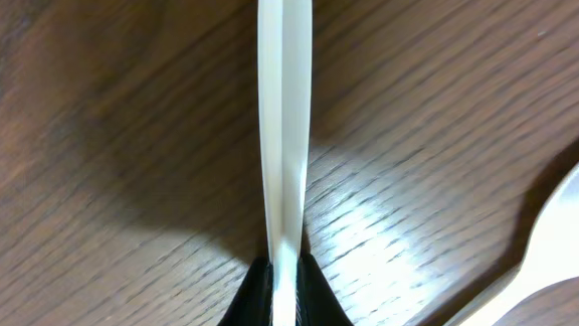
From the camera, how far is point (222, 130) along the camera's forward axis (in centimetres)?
7.9

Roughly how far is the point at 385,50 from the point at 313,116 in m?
0.022

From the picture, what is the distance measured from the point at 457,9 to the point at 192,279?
98mm

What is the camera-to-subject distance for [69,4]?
6.6 cm

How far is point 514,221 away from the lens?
0.095m

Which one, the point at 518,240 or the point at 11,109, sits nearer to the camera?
the point at 11,109

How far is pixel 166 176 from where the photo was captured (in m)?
0.083

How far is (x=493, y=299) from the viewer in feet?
0.333

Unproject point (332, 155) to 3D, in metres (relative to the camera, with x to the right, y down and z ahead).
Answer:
(0.011, -0.002, 0.083)

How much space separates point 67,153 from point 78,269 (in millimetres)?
37

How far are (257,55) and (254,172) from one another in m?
0.029

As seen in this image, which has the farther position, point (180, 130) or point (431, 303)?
point (431, 303)

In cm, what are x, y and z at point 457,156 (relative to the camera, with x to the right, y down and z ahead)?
(4.3, -0.2, 8.5)

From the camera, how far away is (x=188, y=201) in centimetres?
8.6

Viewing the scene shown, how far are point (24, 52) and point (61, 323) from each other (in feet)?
0.276

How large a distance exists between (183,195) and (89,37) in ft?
0.139

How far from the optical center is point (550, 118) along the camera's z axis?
8.2cm

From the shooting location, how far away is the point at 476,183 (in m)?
0.089

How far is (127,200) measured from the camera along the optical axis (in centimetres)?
8.5

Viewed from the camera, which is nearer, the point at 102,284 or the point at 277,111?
the point at 277,111

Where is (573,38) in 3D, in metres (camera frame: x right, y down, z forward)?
(0.064, -0.028, 0.075)
